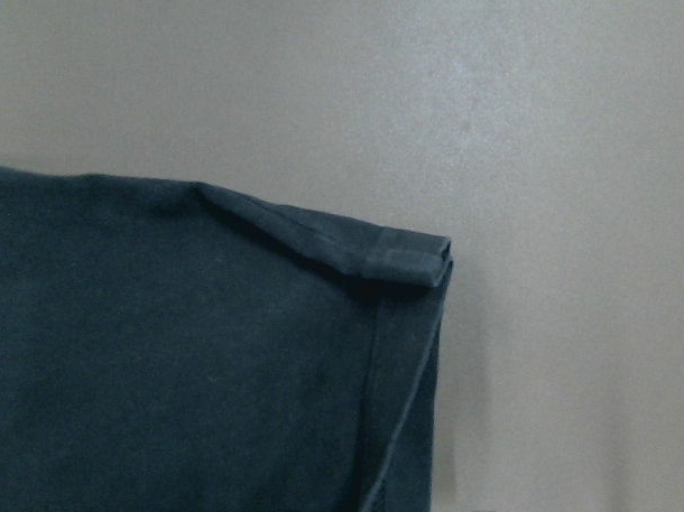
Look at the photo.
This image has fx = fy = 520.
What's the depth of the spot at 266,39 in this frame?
183 mm
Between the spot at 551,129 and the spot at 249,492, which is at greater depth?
the spot at 551,129
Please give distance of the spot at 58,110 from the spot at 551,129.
171 mm
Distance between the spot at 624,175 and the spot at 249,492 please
165 mm
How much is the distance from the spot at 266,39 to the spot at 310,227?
72 mm
